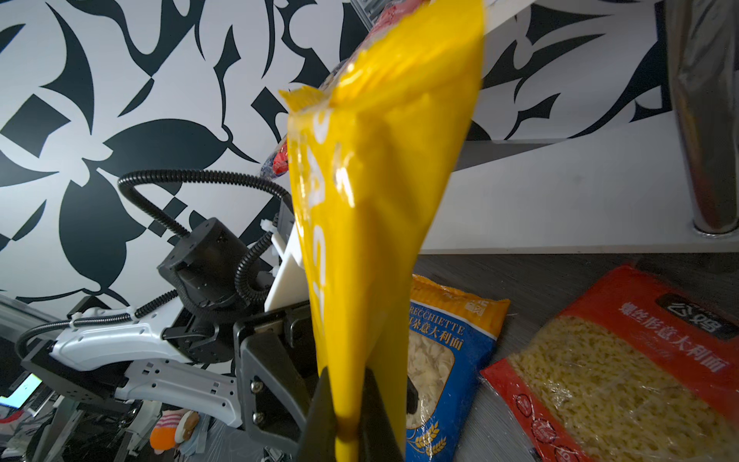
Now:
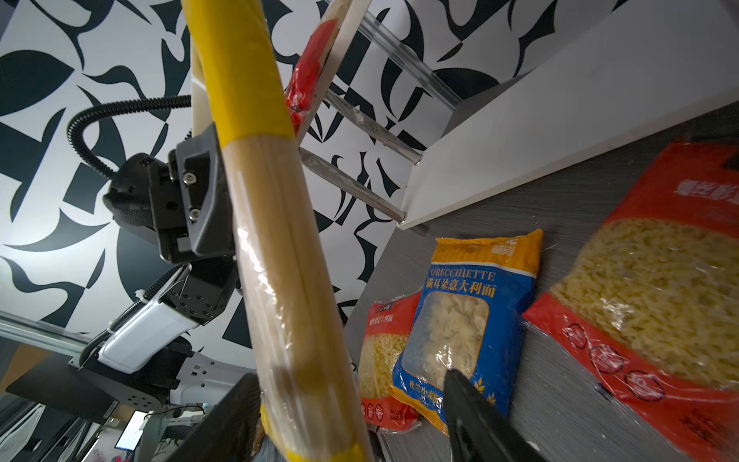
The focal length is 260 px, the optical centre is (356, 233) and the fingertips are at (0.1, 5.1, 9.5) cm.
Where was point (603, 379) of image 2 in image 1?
[538, 446]
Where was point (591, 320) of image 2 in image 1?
[538, 395]
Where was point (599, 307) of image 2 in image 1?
[546, 386]
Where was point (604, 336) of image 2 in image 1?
[545, 411]
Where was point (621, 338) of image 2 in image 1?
[557, 415]
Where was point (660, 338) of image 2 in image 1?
[587, 424]
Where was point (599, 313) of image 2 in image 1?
[545, 391]
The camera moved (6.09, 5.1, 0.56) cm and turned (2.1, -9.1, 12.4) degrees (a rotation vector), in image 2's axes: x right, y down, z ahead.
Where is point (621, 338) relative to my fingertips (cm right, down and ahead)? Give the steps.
Same point in image 1: (557, 415)
Lens distortion: small
Without the rotation = (557, 415) rotated by (-2.1, 9.1, -12.4) degrees = (686, 400)
Shift in x = 686 − 621 = 65 px
Pixels from centre = 686 − 356 = 330 px
Depth = (focal length × move right − pixels from centre × move ahead) / shift = (260 × 6.09 − 330 × 0.56) / 65 = (1583.4 − 184.8) / 65 = 1398.6 / 65 = 21.5 cm
Right of the camera ≈ 22.0 cm
Down from the camera ≈ 8.1 cm
Offset = (right, down, depth) − fingertips = (22.0, 8.1, 21.5) − (0.1, 5.1, 9.5) = (21.9, 3.0, 12.0) cm
Between the fingers? no
